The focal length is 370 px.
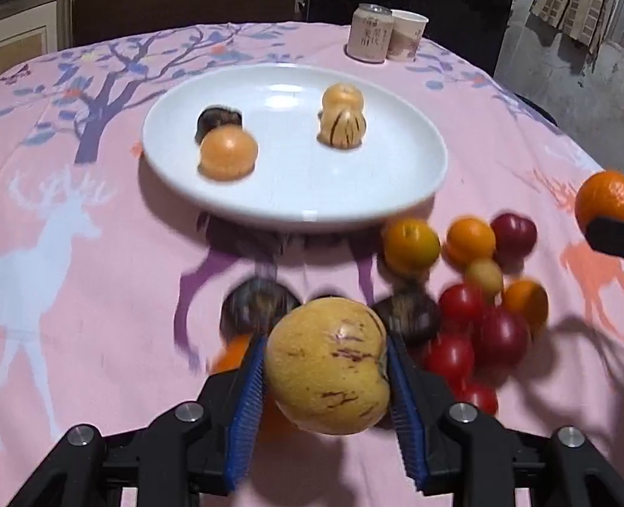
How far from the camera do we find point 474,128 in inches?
16.05

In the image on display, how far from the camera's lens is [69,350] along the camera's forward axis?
16.9 centimetres

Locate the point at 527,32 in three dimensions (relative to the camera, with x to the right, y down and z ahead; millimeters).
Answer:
(1038, -1080, 1326)

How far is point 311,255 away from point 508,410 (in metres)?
0.160

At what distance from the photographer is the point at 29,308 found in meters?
0.177

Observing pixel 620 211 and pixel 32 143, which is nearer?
pixel 620 211

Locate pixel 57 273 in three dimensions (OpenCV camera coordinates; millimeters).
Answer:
(-166, 13, 198)

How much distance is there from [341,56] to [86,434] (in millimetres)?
591

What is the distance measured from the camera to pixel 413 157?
316 mm

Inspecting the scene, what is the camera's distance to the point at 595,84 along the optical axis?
109.5cm

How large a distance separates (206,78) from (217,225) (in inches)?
7.29

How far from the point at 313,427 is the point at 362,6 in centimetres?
57.8

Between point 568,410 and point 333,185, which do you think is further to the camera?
point 333,185

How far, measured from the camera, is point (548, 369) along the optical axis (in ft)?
0.652

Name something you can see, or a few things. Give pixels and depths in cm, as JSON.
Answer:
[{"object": "melon", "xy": [327, 367], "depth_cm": 9.2}, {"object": "plate", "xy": [390, 182], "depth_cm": 29.8}]

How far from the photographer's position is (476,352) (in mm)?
183

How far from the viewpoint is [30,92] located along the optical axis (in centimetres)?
36.5
